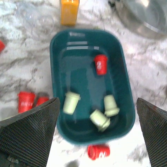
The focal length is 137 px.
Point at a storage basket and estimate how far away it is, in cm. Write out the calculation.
Pixel: (126, 74)
Edges: (85, 29), (98, 143)
Size in the image = sqrt((98 - 85)^2 + (143 - 29)^2) = 115 px
Physical size ≈ 24.4 cm
Distance = focal length * physical size / size in the image = 137 * 24.4 / 115 = 29.1 cm
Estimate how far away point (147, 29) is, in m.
0.361
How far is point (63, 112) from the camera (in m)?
0.309
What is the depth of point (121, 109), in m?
0.334
